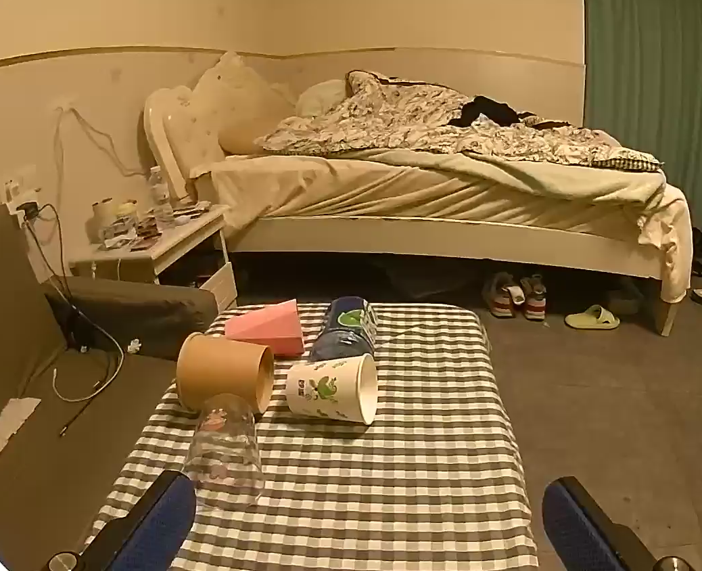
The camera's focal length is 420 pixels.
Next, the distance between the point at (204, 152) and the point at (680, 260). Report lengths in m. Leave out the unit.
1.95
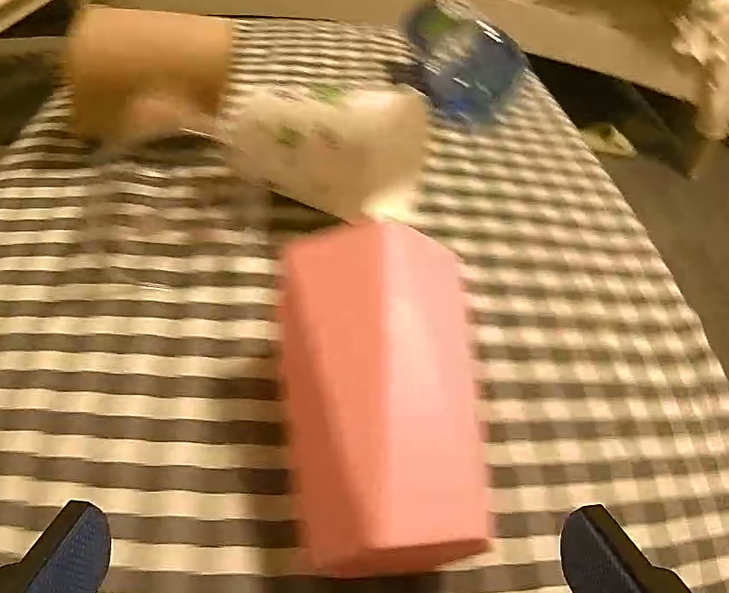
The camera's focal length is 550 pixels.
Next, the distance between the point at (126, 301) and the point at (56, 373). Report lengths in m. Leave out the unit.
0.04
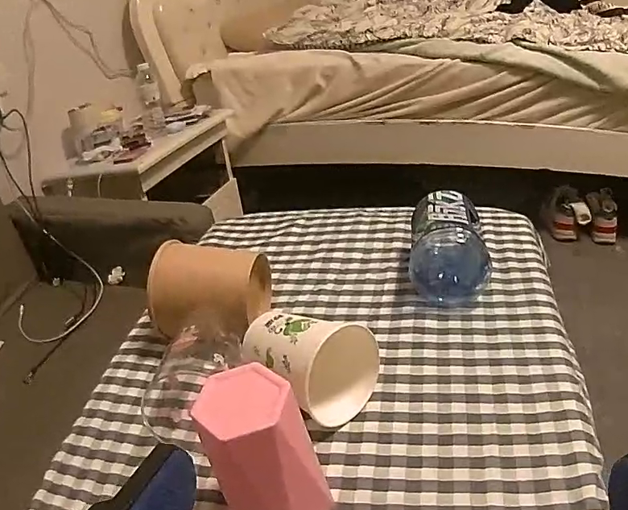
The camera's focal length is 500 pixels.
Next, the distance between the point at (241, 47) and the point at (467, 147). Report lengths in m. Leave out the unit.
0.92
